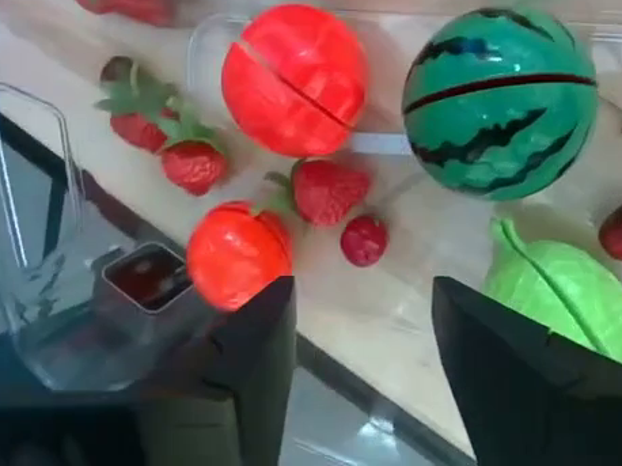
As the frame is displayed, does the orange-red fruit located at <238, 254> sit down or up from the red round fruit located at <295, 80>?
(A) up
(B) down

B

Is the small watermelon less than 1 inch in width?
(A) Yes
(B) No

B

From the camera's view, to reach the small watermelon, which way must the red round fruit located at <295, 80> travel horizontally?
(A) left
(B) right

B

Which side of the image would the orange-red fruit located at <238, 254> move toward on its way to the small watermelon, the left or the right?
(A) left
(B) right

B

Judging by depth from the camera, is the small watermelon closer or farther than the orange-red fruit located at <238, 254>?
(A) farther
(B) closer

B

Which vertical direction in the frame gets the orange-red fruit located at <238, 254> over to the small watermelon?
(A) down
(B) up

B

